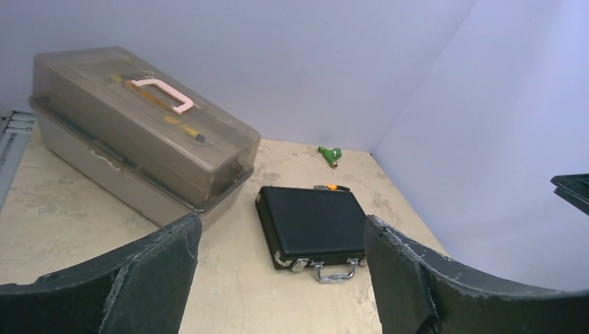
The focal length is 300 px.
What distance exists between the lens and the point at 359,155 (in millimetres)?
1232

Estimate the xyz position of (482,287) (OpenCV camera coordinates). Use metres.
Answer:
(0.039, 0.025, 0.063)

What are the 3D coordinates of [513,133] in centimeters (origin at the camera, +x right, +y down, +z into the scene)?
(61.4, -10.2, 84.6)

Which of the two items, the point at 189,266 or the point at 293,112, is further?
the point at 293,112

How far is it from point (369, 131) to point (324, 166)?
0.944 feet

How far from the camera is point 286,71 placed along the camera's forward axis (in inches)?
35.12

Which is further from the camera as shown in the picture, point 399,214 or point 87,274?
point 399,214

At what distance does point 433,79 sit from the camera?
3.529 feet

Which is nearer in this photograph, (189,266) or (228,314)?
(189,266)

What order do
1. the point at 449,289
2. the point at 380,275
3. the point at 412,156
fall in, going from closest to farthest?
the point at 449,289 < the point at 380,275 < the point at 412,156

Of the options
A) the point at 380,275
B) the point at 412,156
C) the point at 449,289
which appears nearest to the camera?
the point at 449,289

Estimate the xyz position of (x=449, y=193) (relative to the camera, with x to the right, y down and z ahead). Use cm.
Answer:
(50.6, 8.1, 99.7)

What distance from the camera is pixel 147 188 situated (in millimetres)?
551

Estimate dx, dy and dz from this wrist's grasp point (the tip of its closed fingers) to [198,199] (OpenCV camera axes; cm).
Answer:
(-17.2, 2.9, 38.4)

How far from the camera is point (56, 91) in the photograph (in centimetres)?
54.3

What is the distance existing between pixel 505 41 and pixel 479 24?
114mm

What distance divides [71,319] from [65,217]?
0.62 m

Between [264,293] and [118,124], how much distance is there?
42.1 centimetres

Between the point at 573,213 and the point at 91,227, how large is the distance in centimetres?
107.5

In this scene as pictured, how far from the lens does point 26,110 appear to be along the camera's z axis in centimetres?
70.7

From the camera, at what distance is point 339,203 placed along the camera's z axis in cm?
82.1

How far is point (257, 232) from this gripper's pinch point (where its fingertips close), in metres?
0.58

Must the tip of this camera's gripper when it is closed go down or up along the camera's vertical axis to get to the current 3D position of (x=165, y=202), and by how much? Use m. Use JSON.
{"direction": "down", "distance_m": 0.037}

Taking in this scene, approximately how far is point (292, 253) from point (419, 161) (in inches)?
27.43

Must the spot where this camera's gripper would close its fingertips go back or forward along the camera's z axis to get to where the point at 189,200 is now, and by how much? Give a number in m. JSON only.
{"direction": "forward", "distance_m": 0.382}

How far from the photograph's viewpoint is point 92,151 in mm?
554

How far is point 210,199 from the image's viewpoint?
55.8cm
